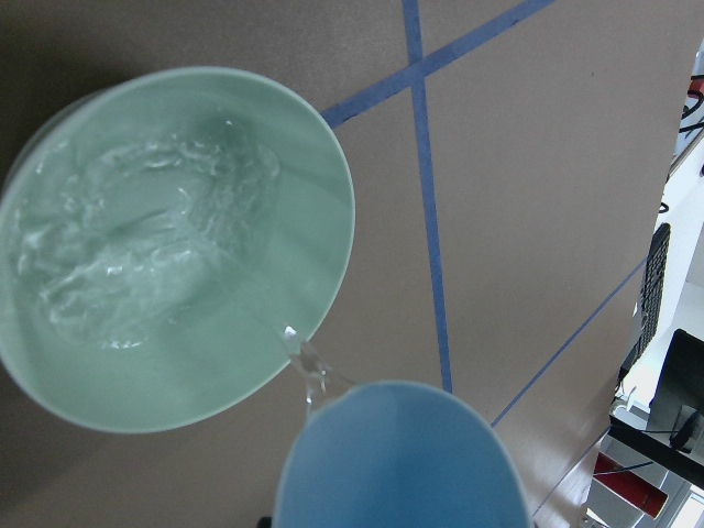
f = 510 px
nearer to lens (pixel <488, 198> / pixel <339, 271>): pixel <339, 271>
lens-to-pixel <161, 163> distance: 178 mm
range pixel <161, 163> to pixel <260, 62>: 55 mm
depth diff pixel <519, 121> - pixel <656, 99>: -142 mm
